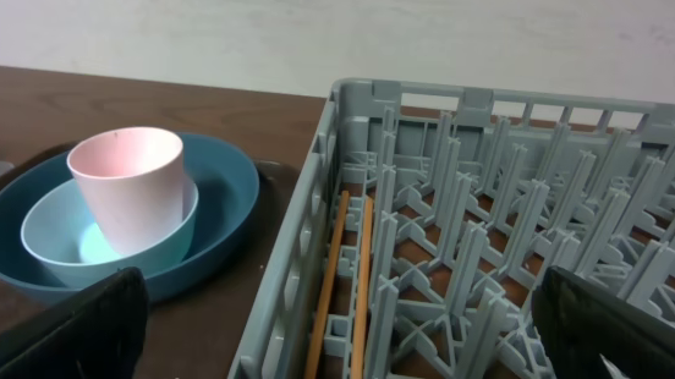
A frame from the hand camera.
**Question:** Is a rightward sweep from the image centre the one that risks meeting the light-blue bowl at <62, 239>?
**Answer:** No.

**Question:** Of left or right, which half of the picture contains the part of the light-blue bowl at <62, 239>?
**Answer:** Left.

